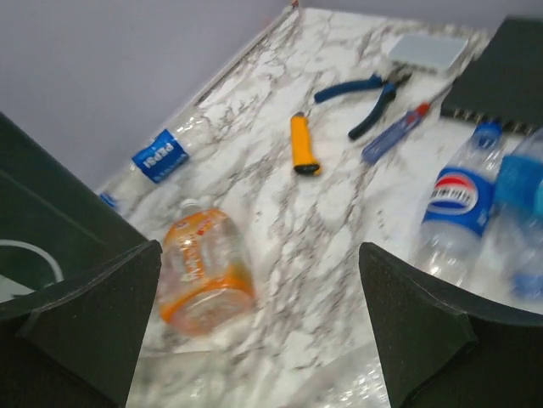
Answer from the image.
- end effector tip to the yellow handle at pixel (x=306, y=165) distance: 33.4 cm
- end effector tip to the bottle at pixel (x=455, y=221) distance: 26.3 cm
- end effector tip to the label at pixel (x=461, y=199) distance: 28.0 cm
